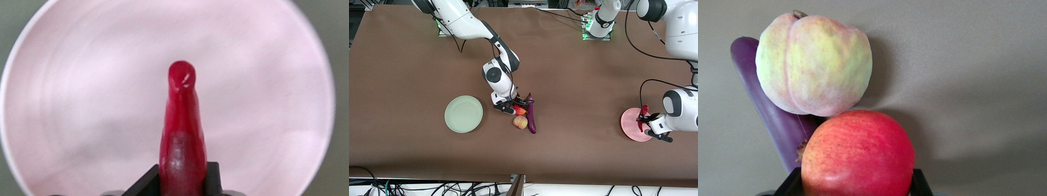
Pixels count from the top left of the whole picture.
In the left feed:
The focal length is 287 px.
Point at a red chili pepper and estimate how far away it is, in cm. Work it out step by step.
Position in the image: (183, 144)
Opposite edges: (160, 151), (205, 152)
Size in pixels = sqrt((205 - 160)**2 + (152 - 151)**2) = 45 px
Actual size ~ 2.2 cm
Depth = focal length * actual size / size in pixels = 287 * 2.2 / 45 = 14.0 cm
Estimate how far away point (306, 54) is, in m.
0.172
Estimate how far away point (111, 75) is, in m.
0.181
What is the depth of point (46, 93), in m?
0.174
